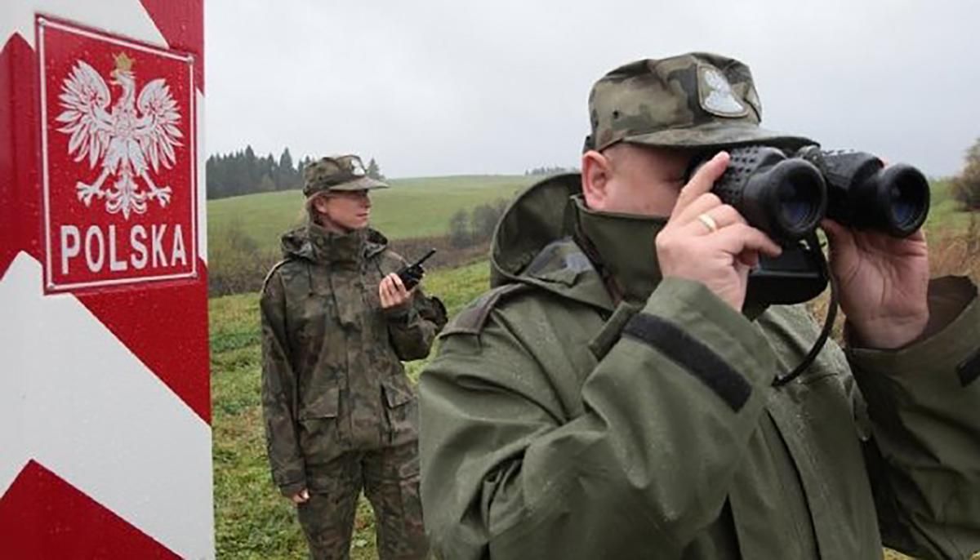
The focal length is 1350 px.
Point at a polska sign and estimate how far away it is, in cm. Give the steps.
Pixel: (116, 160)
Endpoints: (102, 33), (127, 283)
Apparent span = √((127 − 102)² + (283 − 33)²) = 251 px
Physical span ≈ 28.4 cm
Distance from the camera = focal length × physical span / apparent span = 1350 × 28.4 / 251 = 152.7 cm
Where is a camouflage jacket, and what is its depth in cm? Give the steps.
Pixel: (336, 353)
Endpoints: (322, 486), (352, 233)
Apparent span = √((352 − 322)² + (486 − 233)²) = 255 px
Physical span ≈ 70.7 cm
Distance from the camera = focal length × physical span / apparent span = 1350 × 70.7 / 255 = 374.3 cm
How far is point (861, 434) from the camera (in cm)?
170.6
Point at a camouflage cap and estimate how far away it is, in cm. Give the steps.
Pixel: (681, 106)
Endpoints: (589, 102), (814, 143)
Apparent span = √((814 − 589)² + (143 − 102)²) = 229 px
Physical span ≈ 26.7 cm
Distance from the camera = focal length × physical span / apparent span = 1350 × 26.7 / 229 = 157.4 cm
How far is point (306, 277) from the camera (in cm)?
373.5
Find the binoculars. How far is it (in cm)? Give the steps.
Pixel: (810, 201)
Endpoints: (748, 220), (928, 185)
Apparent span = √((928 − 748)² + (220 − 185)²) = 183 px
Physical span ≈ 20.6 cm
Distance from the camera = focal length × physical span / apparent span = 1350 × 20.6 / 183 = 152.0 cm
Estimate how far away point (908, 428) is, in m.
1.629
